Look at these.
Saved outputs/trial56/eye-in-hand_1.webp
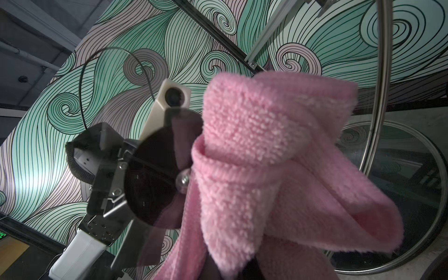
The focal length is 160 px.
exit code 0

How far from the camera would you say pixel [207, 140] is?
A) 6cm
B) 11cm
A)
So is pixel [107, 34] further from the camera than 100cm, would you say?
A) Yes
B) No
B)
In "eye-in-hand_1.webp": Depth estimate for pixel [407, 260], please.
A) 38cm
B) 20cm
B)
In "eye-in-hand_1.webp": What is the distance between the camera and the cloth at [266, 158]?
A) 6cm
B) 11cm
A)
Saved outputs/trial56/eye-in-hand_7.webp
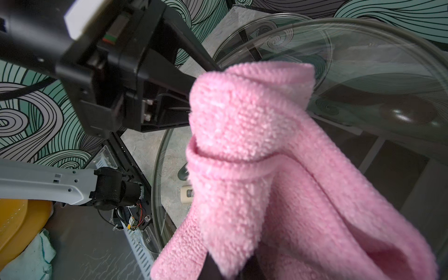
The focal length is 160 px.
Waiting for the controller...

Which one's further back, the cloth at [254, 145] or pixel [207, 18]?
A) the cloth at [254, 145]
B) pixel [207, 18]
B)
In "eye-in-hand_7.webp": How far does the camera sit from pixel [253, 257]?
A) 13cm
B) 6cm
B)
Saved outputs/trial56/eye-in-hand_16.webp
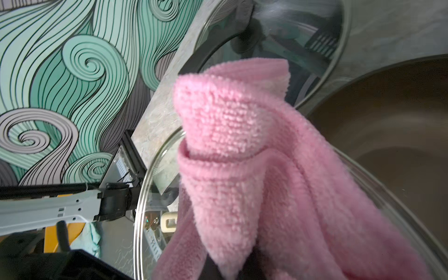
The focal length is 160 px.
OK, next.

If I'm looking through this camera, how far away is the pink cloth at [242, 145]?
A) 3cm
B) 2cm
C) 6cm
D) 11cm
C)
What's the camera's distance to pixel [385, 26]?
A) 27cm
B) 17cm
A)
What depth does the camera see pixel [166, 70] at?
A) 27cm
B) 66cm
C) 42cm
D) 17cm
B)
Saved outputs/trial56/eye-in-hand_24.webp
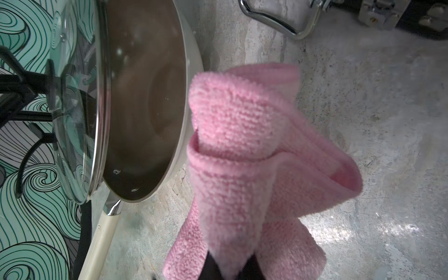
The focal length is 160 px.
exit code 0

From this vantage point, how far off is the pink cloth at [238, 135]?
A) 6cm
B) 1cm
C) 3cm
A)
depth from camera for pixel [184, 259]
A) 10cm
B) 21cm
A)
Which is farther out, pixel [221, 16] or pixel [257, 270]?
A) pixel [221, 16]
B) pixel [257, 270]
A)
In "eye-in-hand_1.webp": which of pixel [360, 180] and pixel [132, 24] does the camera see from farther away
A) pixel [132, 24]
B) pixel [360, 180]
A)
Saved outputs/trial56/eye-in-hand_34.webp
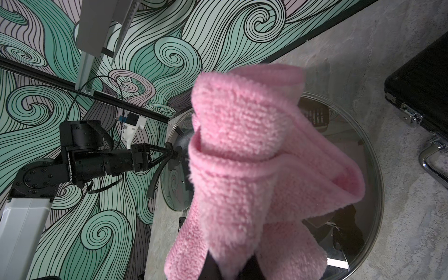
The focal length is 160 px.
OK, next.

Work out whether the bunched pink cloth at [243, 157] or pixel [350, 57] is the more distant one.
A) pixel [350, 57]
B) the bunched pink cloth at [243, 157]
A)
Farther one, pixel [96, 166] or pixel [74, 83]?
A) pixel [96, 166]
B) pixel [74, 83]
B)
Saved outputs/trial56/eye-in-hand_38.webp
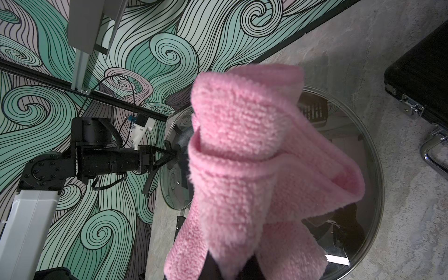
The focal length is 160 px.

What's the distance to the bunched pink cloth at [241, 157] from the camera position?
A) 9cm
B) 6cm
B)
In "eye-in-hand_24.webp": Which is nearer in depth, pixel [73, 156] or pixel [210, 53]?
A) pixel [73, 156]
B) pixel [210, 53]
A)
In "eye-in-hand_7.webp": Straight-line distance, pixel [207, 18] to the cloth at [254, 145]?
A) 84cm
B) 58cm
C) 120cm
A)
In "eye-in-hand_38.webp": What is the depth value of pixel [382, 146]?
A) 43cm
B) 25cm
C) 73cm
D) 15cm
B)
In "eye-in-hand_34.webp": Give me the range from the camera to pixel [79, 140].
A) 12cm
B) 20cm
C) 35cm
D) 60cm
C)
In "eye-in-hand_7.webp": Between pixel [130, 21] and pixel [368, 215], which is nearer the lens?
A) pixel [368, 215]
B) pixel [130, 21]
A)
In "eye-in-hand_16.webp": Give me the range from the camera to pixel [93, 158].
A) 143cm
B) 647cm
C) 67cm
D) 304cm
C)
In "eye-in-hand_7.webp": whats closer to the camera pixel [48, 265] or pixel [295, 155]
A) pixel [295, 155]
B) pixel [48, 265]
A)
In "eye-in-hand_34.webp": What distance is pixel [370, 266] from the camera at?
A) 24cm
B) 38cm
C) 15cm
A)
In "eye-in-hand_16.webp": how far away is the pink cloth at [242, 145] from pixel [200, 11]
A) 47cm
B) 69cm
B)
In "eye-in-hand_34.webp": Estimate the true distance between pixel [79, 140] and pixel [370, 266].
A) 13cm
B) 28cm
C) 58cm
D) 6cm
C)
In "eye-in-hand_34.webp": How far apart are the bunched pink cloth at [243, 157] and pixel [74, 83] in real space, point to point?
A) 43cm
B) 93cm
B)
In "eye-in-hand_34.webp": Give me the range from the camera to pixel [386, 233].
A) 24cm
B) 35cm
A)
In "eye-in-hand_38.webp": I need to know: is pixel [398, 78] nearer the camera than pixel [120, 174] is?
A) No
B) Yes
B)
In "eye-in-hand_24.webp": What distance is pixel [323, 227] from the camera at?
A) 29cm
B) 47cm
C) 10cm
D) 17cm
D)
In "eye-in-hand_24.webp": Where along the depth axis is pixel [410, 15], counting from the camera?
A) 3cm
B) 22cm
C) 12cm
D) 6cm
C)
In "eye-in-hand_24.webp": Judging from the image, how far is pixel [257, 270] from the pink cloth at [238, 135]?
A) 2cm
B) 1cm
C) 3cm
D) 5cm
D)
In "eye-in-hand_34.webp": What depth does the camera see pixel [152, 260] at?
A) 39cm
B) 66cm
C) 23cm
B)
